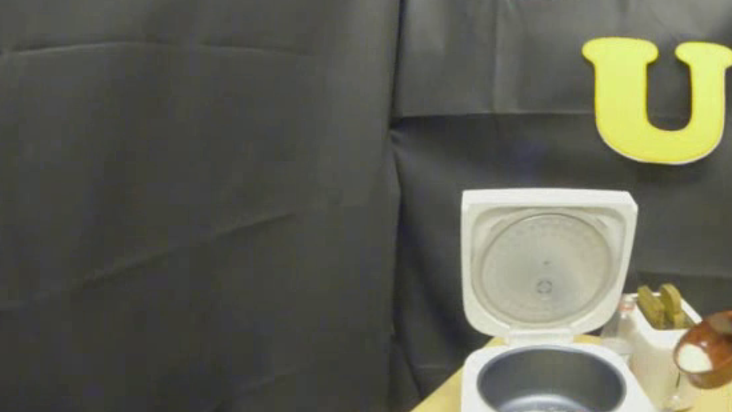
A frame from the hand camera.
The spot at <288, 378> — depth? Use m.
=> 0.997m
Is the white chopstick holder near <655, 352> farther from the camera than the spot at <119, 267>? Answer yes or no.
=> no
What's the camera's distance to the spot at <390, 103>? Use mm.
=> 1220mm
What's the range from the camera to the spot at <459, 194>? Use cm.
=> 115.8cm
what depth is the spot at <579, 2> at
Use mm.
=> 904mm
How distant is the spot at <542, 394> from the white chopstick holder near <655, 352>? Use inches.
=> 8.8in
